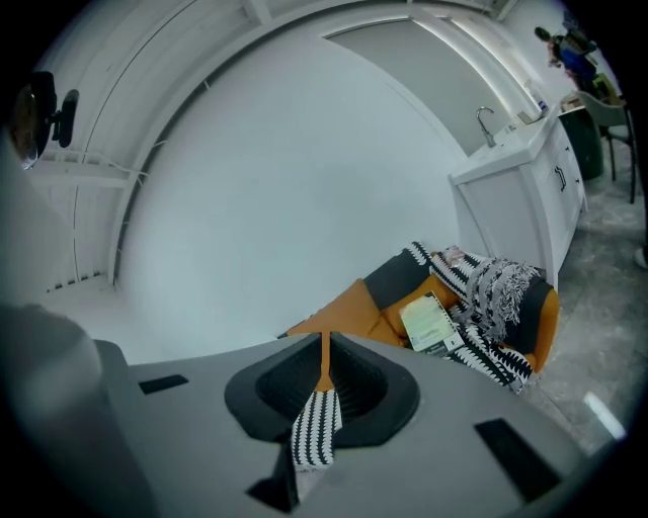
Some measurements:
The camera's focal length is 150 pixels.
- Is the spot at (372, 166) nearer to the point the photo was taken from than the spot at (223, 253)? True or false?
- True.
- Is it the spot at (422, 287) or the spot at (293, 148) that's closer to the camera? Tell me briefly.
- I'd say the spot at (422, 287).
- How far back is the spot at (201, 224) relative to the spot at (414, 125), as seen by the camera in cm? Tell me briefly.
- 23.9 cm more distance.
- Where along the depth axis is the spot at (273, 199), counting from the camera in cm? Tell me briefly.
- Close to 82.9 cm.
